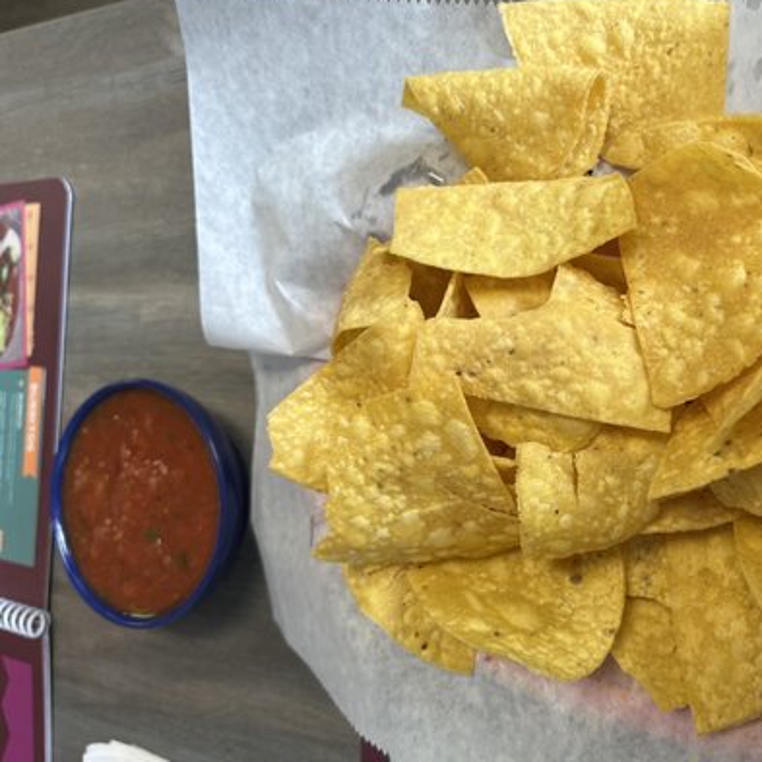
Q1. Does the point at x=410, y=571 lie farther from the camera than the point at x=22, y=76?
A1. Nope.

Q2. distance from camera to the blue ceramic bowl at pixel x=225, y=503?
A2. 593mm.

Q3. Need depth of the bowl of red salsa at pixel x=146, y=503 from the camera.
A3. 608mm.

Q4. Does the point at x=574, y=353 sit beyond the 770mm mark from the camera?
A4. Nope.

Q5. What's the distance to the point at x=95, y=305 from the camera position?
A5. 682mm.

